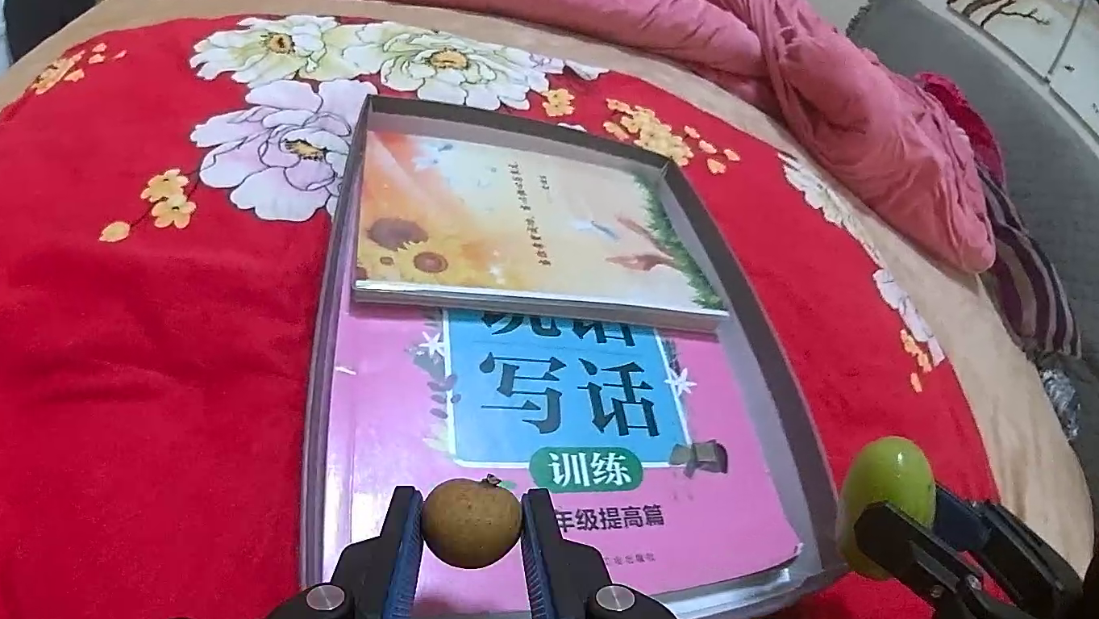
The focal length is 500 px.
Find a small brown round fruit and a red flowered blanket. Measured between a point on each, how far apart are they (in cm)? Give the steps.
Small brown round fruit: at (470, 520), depth ≈ 10.8 cm
Red flowered blanket: at (76, 341), depth ≈ 17.1 cm
Gap across the image ≈ 18.6 cm
Depth gap = 17.1 - 10.8 = 6.3 cm
Distance = sqrt(gap across the image^2 + depth gap^2) = sqrt(18.6^2 + 6.3^2) = 19.6 cm
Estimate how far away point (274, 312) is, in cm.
20.2
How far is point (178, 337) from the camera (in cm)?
18.8
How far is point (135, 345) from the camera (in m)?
0.182
